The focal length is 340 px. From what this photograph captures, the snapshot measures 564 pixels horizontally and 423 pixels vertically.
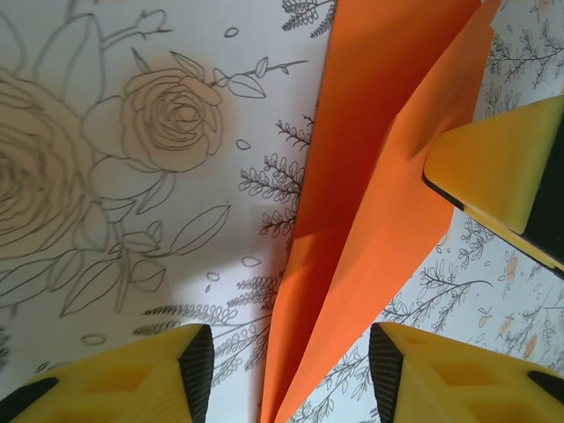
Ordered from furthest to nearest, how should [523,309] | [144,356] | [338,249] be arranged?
[523,309] → [338,249] → [144,356]

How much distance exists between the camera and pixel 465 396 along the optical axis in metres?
0.057

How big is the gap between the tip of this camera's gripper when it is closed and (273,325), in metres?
0.026

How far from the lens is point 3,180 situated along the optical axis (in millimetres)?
72

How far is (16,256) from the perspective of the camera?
0.076m

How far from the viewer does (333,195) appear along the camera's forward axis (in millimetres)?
122

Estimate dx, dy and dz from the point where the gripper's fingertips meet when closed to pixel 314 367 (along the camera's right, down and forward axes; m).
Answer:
(0.010, 0.027, 0.040)

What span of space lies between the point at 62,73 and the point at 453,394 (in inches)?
3.89

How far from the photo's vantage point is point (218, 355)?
112 mm

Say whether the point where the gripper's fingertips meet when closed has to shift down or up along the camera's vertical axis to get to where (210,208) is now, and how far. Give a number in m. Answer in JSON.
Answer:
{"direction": "up", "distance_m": 0.035}

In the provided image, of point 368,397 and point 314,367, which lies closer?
point 314,367

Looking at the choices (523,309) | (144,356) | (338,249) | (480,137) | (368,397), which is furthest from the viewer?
(523,309)

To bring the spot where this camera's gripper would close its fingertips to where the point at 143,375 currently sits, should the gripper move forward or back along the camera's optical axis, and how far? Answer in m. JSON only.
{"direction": "back", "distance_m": 0.023}

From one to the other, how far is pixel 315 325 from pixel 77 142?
0.305ft

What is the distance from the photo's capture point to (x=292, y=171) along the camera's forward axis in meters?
0.112

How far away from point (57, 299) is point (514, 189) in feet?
0.386

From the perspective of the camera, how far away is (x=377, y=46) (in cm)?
11.8

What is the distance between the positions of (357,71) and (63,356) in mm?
120

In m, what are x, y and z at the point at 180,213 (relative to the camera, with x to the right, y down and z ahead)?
(-0.029, 0.000, 0.094)

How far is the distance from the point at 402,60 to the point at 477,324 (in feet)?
0.572

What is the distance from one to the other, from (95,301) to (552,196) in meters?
0.117

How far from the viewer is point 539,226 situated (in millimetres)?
85

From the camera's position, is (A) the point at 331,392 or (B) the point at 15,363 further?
(A) the point at 331,392

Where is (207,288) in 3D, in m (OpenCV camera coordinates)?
(-0.024, 0.023, 0.104)

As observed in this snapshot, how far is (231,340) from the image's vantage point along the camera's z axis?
4.46 inches

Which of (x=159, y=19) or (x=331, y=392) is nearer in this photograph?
(x=159, y=19)

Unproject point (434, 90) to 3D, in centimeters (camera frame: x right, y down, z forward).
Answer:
(5.3, -4.3, 12.0)
